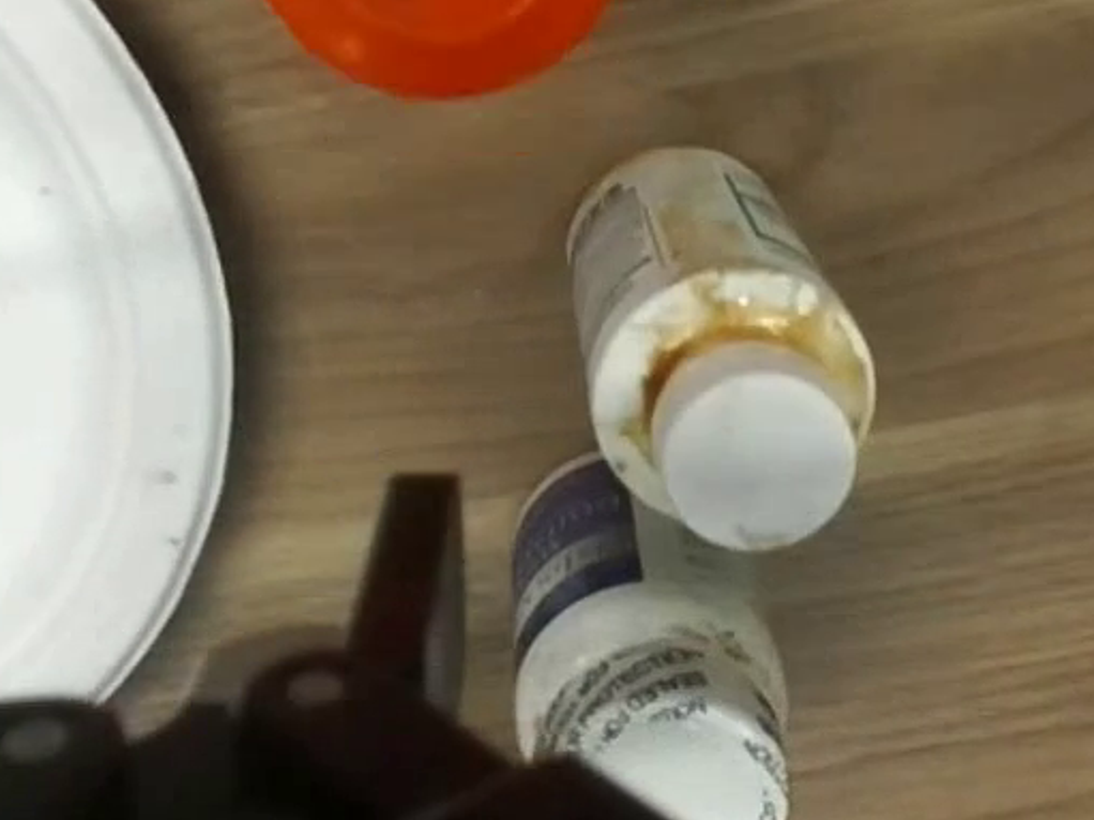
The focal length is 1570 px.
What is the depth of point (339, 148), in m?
0.289
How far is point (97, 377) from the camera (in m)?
0.293
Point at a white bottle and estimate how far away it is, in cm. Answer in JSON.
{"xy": [731, 384], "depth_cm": 20.6}
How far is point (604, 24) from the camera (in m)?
0.284
